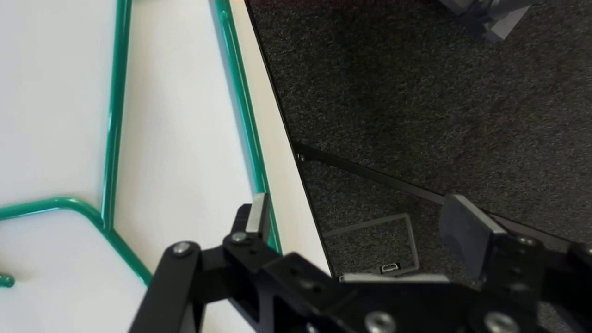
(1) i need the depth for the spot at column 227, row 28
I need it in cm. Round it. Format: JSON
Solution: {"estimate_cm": 19}
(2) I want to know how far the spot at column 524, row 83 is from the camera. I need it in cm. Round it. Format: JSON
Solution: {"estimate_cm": 93}
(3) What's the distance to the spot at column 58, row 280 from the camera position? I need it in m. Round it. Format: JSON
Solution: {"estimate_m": 0.24}
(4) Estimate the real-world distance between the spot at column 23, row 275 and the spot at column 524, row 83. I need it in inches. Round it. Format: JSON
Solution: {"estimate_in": 46}
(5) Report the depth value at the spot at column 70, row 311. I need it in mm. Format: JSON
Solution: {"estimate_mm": 252}
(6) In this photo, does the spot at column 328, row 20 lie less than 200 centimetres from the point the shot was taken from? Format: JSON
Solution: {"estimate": true}
